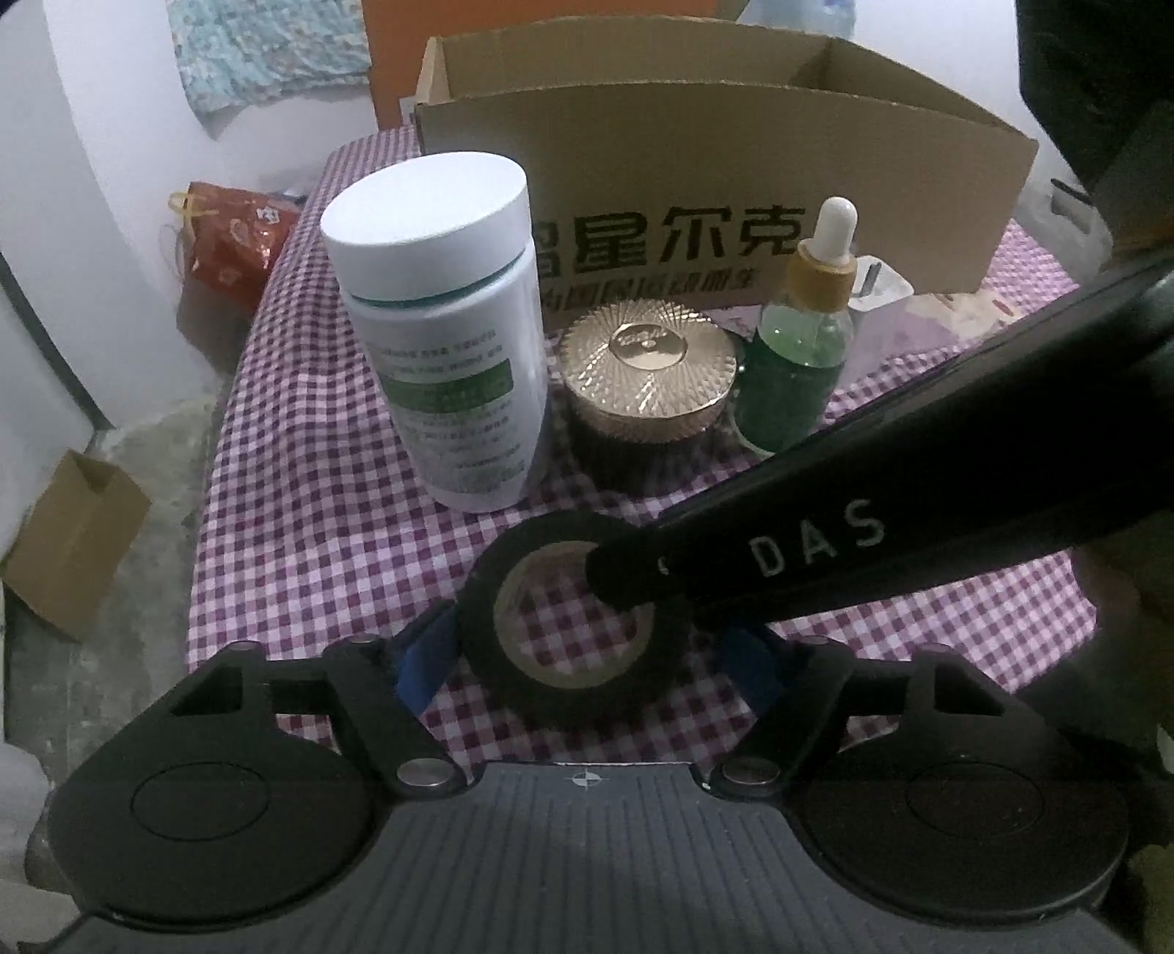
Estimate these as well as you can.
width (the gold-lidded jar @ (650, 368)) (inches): 1.9
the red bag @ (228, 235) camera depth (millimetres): 682
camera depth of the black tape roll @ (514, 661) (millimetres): 141
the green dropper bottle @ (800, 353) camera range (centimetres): 15.5
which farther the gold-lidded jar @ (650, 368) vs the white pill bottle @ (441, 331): gold-lidded jar
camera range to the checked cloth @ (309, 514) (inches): 7.1
